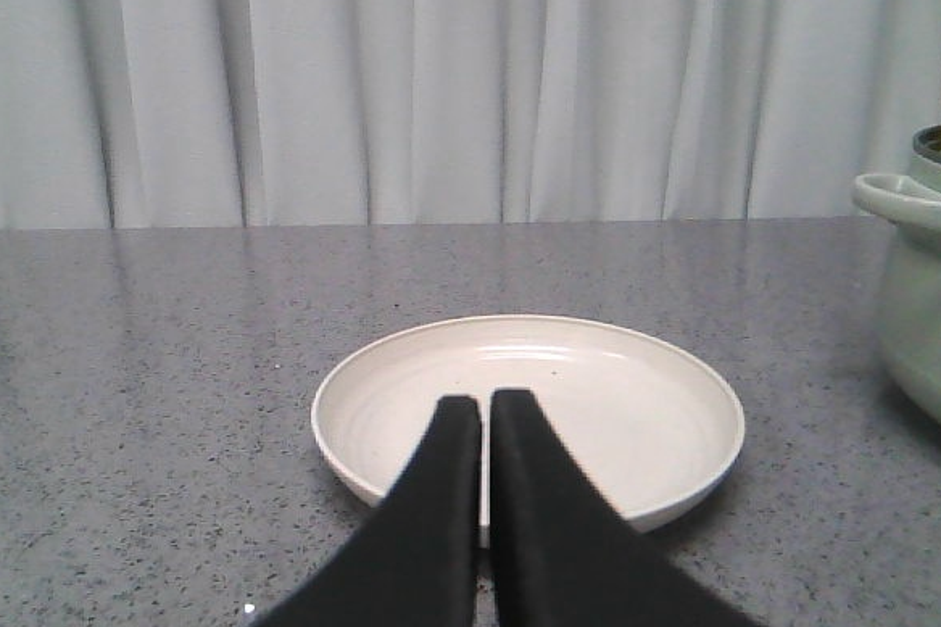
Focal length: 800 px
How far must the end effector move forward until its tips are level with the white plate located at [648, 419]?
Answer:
Estimated 228 millimetres.
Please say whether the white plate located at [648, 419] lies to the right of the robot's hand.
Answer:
Yes.
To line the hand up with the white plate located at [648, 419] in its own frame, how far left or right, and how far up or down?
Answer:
Move 85 millimetres right and 149 millimetres down.
